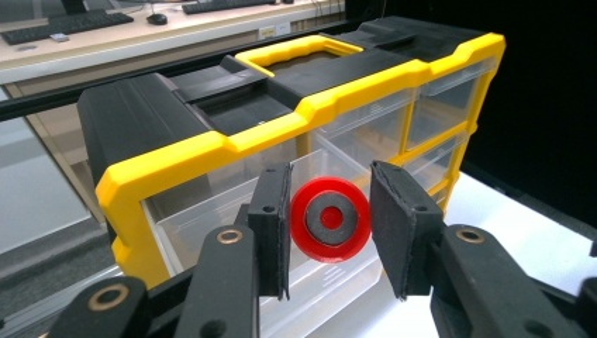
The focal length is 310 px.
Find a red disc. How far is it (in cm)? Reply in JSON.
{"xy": [328, 254], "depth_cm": 8.9}
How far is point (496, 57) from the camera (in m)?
0.326
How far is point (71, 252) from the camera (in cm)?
129.0
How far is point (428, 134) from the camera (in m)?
0.341
